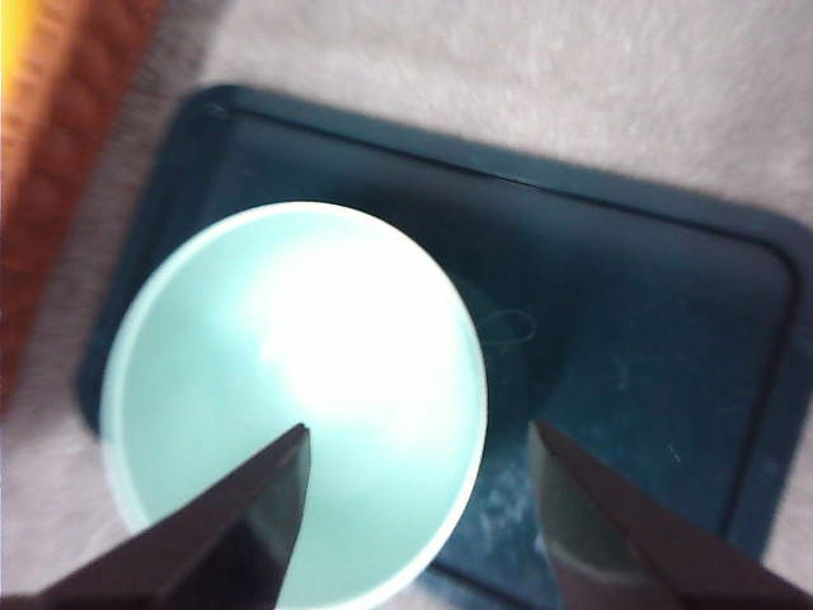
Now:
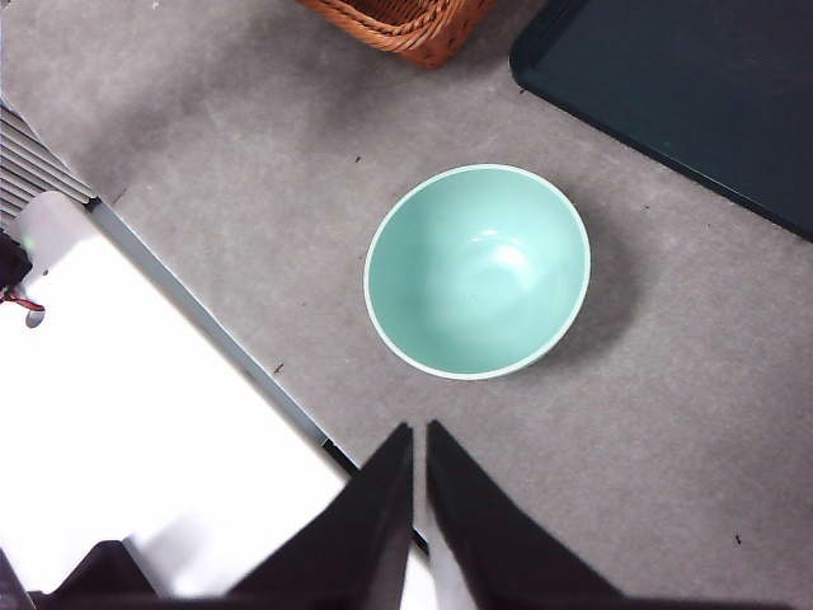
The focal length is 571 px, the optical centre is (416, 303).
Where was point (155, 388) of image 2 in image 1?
out of view
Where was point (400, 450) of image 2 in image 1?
on the gripper
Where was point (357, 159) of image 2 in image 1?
out of view
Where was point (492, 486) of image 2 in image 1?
on the gripper
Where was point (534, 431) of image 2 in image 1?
out of view
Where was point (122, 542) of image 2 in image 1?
out of view
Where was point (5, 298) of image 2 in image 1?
out of view
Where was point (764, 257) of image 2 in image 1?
out of view
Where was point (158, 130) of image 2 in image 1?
out of view
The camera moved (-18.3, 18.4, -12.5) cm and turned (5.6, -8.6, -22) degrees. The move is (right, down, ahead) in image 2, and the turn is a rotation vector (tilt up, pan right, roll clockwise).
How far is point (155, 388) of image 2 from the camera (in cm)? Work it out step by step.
In image 1: out of view, so can't triangulate
Depth ≈ 40.2 cm
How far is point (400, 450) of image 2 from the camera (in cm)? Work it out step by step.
In image 1: it moves with the camera, so can't triangulate
Depth ≈ 10.6 cm
